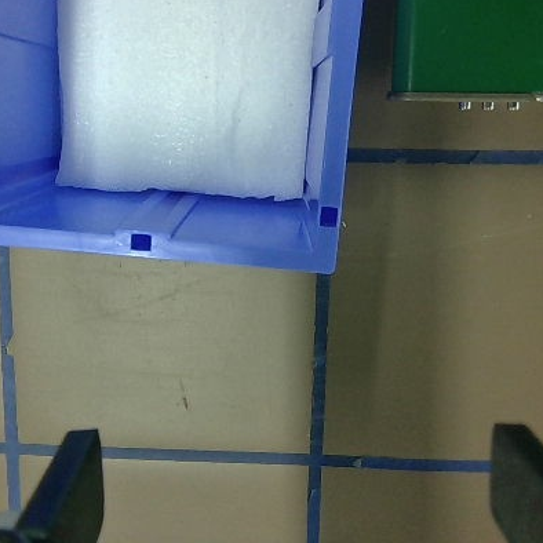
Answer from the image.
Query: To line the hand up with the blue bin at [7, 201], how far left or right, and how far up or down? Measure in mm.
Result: Left by 148 millimeters and up by 41 millimeters
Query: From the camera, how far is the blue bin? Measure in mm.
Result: 364 millimeters
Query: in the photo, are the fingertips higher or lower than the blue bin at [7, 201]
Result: Lower
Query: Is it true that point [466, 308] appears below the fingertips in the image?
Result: No
